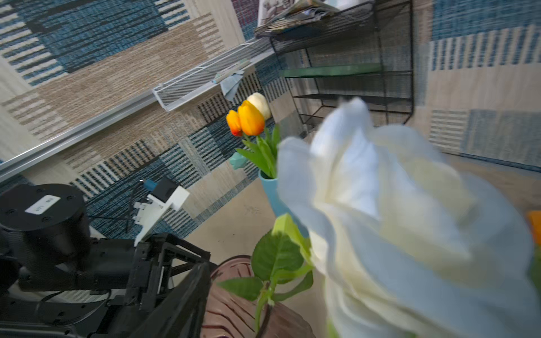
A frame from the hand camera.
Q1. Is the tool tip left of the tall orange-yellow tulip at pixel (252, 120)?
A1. no

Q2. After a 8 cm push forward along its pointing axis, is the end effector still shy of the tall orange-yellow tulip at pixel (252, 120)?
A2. yes

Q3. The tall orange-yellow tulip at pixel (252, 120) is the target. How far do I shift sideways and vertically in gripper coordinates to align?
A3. left: 2.3 cm, up: 2.5 cm

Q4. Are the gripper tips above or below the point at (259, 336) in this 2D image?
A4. above

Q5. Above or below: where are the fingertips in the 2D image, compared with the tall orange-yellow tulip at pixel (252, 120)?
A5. below

